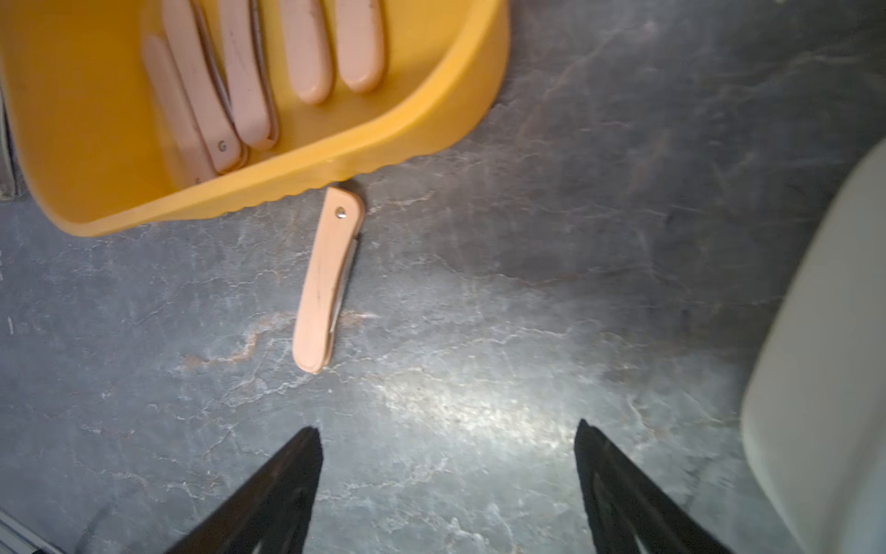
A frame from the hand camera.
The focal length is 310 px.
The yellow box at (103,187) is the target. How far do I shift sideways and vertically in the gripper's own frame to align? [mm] To line the gripper up with the yellow box at (103,187) in its own frame, it should move 190 millimeters left and 50 millimeters up.
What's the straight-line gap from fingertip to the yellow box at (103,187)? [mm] From the fingertips, the distance to the yellow box at (103,187) comes to 224 millimeters.
